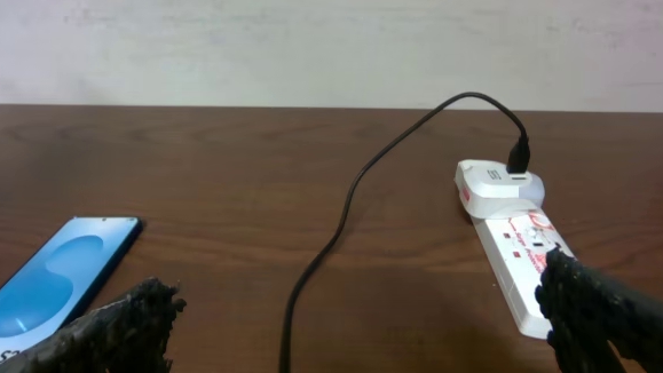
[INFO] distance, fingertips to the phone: 30 centimetres
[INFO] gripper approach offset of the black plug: 24 centimetres
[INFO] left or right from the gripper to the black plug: right
